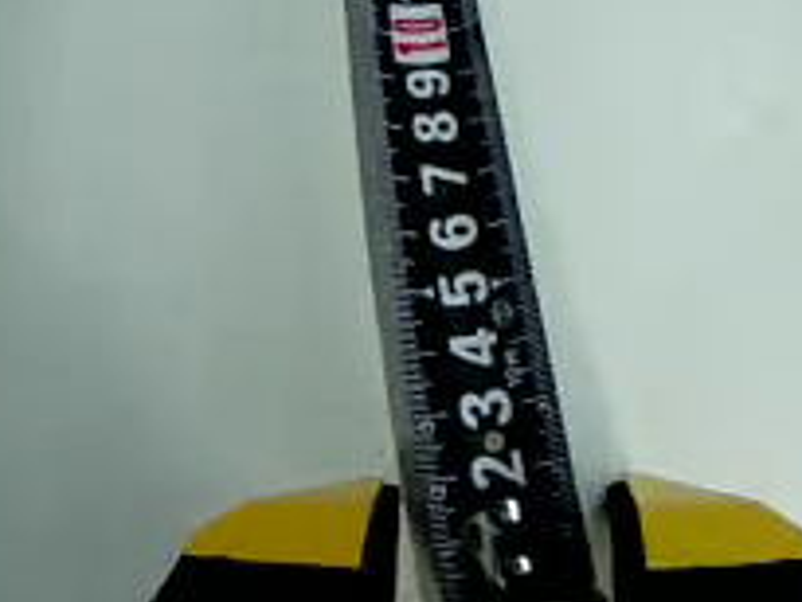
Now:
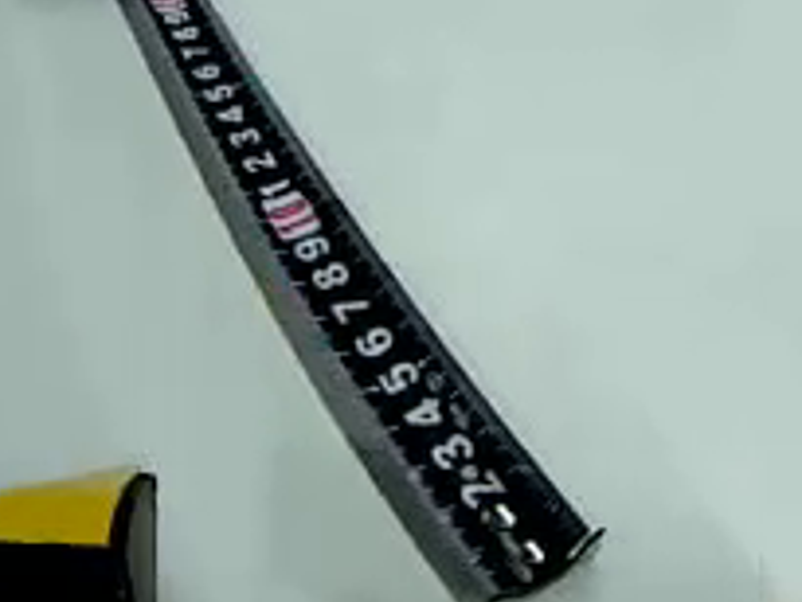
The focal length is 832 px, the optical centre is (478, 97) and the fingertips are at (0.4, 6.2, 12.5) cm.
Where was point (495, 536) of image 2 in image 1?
[485, 538]
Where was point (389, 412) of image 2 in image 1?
[432, 330]
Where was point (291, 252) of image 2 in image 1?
[401, 81]
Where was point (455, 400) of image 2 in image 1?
[516, 347]
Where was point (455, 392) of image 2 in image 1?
[520, 337]
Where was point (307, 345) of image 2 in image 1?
[376, 205]
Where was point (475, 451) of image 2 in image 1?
[511, 419]
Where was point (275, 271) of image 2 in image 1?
[374, 99]
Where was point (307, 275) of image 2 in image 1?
[407, 118]
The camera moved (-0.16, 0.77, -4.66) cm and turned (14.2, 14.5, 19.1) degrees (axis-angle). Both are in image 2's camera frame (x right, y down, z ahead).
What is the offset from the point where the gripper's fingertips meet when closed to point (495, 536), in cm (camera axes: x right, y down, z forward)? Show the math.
Match in image 1: (485, 538)
Lens distortion: significant, but it mostly cancels in the depth
Corrected for the turn = (485, 538) rotated by (-14.2, -14.5, -19.1) degrees = (469, 855)
Disparity in y = 855 − 536 = 319 px
Pixels from centre = 855 − 97 = 758 px
Depth = (focal length × move down − pixels from centre × move ahead) ÷ disparity = (832 × 0.77 − 758 × (-4.66)) ÷ 319 = (640.64 − (-3532.28)) ÷ 319 = 4172.92 ÷ 319 = 13.1 cm
Right of the camera ≈ 0.3 cm
Down from the camera ≈ 7.7 cm
From the fingertips = (right, down, depth) − fingertips = (0.3, 7.7, 13.1) − (0.4, 6.2, 12.5) = (-0.1, 1.5, 0.6) cm
Between the fingers? maybe
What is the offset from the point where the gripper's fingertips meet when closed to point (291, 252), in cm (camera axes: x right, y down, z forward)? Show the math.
Match in image 1: (401, 81)
Lens distortion: small
Corrected for the turn = (401, 81) rotated by (-14.2, -14.5, -19.1) degrees = (211, 359)
Disparity in y = 359 − 252 = 107 px
Pixels from centre = 359 − 97 = 262 px
Depth = (focal length × move down − pixels from centre × move ahead) ÷ disparity = (832 × 0.77 − 262 × (-4.66)) ÷ 107 = (640.64 − (-1220.92)) ÷ 107 = 1861.56 ÷ 107 = 17.4 cm
Right of the camera = (x − centre x) × depth ÷ focal length = (291 − 478) × 17.4 ÷ 832 = -3.9 cm
Down from the camera = (y − centre y) × depth ÷ focal length = (252 − 97) × 17.4 ÷ 832 = 3.2 cm
From the fingertips = (right, down, depth) − fingertips = (-3.9, 3.2, 17.4) − (0.4, 6.2, 12.5) = (-4.3, -3.0, 4.9) cm
Between the fingers? no
